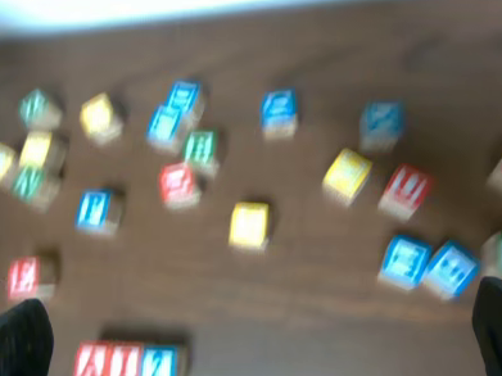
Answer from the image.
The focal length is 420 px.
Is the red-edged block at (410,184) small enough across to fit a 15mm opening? no
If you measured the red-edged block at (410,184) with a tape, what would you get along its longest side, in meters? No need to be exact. 0.05m
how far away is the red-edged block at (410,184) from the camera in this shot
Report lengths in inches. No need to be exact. 14in
